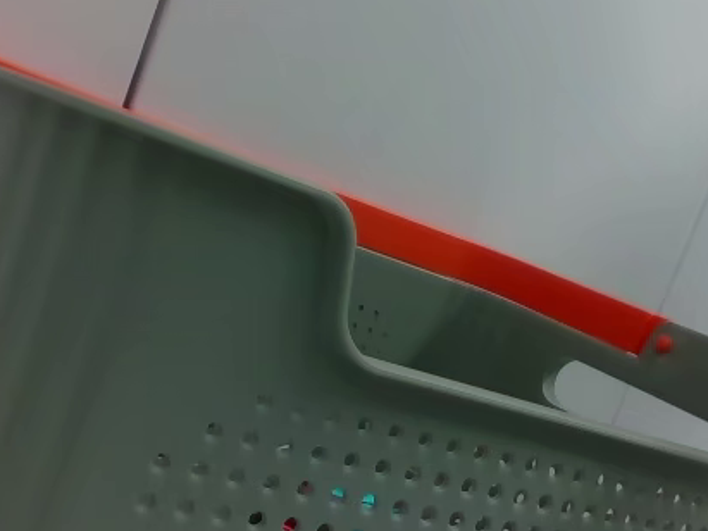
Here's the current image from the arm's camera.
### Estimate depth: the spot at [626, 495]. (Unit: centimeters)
33 cm

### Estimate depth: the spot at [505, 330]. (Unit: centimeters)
58 cm

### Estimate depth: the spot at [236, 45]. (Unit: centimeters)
51 cm

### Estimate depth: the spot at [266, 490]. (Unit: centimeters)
27 cm

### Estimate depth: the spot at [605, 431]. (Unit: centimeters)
31 cm

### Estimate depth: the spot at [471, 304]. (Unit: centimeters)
59 cm

